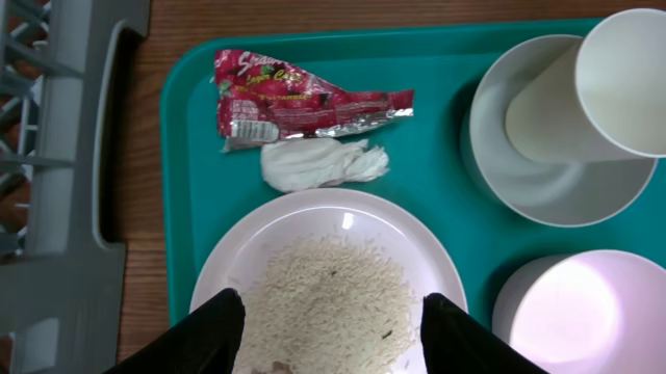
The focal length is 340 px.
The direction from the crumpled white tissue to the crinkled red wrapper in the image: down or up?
up
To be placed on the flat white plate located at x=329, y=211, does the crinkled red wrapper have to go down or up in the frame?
down
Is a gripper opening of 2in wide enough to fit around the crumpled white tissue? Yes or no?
yes
